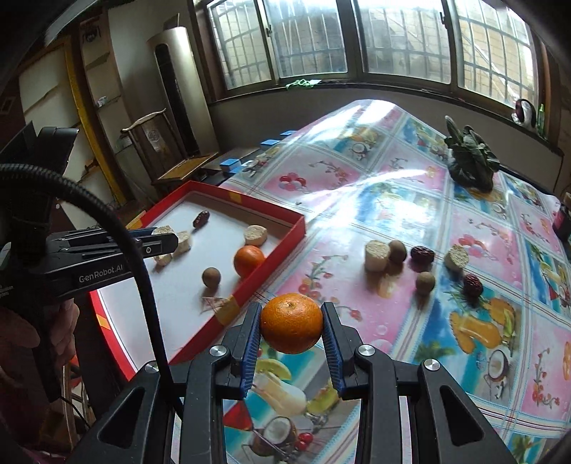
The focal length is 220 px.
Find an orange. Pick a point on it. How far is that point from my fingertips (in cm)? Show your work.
Where the fingertips would meet: pixel (289, 314), depth ≈ 12.9 cm
Orange: pixel (291, 323), depth ≈ 10.1 cm
Ahead = object depth − fingertip depth = 10.1 − 12.9 = -2.8 cm
Right of the fingertips ≈ 0.1 cm
Down from the fingertips ≈ -0.3 cm
Distance = √(ahead² + right² + down²) = √((-2.8)² + 0.1² + (-0.3)²) = 2.8 cm
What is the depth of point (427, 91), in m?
0.76
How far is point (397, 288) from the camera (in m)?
0.20
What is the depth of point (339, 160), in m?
0.37
